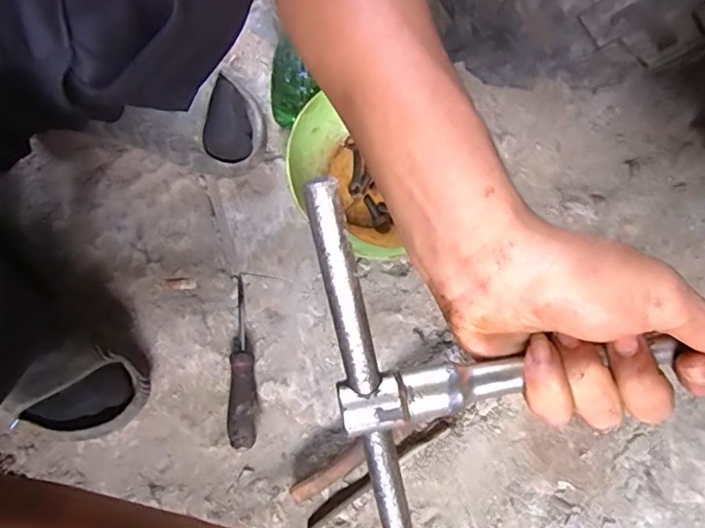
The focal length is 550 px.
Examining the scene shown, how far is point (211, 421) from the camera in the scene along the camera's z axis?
58.0cm

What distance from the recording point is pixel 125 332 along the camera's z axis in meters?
0.594

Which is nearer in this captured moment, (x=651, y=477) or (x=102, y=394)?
(x=102, y=394)

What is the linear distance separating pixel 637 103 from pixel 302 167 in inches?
16.69

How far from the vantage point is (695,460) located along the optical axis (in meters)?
0.595

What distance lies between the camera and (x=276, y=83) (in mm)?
580

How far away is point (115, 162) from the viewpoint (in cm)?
60.5

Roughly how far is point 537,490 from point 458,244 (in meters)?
0.466

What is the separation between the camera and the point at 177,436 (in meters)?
0.577

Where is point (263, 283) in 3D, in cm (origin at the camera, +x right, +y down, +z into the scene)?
(-9.9, 2.1, 61.1)

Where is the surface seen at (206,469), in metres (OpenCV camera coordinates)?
(-0.150, 0.211, 0.569)

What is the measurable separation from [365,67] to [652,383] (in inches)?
7.60

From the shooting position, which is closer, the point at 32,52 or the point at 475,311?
the point at 475,311

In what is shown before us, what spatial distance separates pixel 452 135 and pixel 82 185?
0.496 meters

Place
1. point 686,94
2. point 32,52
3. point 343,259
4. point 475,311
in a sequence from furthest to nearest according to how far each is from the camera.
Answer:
1. point 686,94
2. point 32,52
3. point 475,311
4. point 343,259

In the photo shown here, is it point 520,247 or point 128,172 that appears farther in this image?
point 128,172

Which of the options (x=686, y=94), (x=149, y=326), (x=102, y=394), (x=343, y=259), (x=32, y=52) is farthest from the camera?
(x=686, y=94)

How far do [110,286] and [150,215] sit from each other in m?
0.089

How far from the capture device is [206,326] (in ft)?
1.951

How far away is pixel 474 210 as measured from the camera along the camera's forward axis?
234 millimetres

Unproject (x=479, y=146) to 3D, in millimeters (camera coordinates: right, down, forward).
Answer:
(57, -52, 246)

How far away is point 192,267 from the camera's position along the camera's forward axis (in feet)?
1.987

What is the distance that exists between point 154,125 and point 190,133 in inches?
1.46
